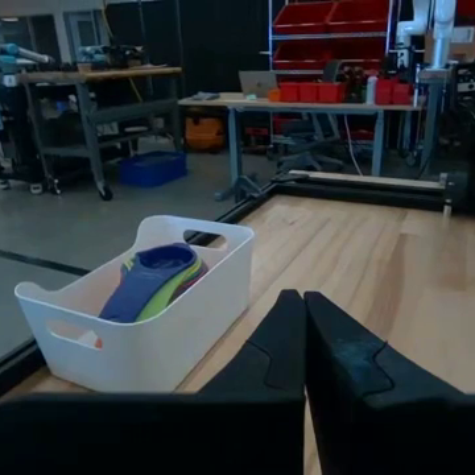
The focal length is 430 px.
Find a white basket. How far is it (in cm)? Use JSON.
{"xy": [152, 350], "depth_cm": 30.6}
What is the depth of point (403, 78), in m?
2.641
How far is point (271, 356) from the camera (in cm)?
6.9
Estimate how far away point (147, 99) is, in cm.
403.3
